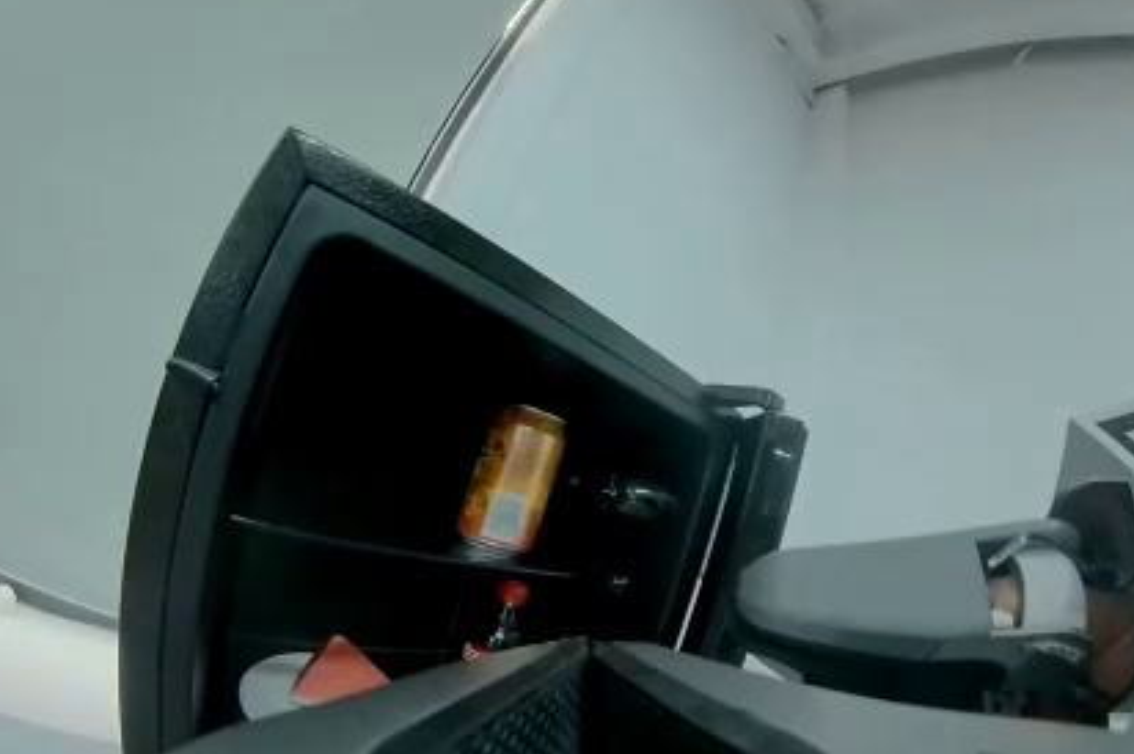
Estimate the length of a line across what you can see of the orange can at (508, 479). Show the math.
True span ≈ 5.6 cm
Endpoints: (478, 469), (549, 493)
Apparent span = √((549 − 478)² + (493 − 469)²) = 75 px
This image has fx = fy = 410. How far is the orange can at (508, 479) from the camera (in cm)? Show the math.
Depth = focal length × true span ÷ apparent span = 410 × 5.6 ÷ 75 = 30.6 cm
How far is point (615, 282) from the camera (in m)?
0.738
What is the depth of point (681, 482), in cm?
34.4
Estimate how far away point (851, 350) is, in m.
1.027
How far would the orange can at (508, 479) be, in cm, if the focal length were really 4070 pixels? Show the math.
Depth = focal length × true span ÷ apparent span = 4070 × 5.6 ÷ 75 = 303.9 cm
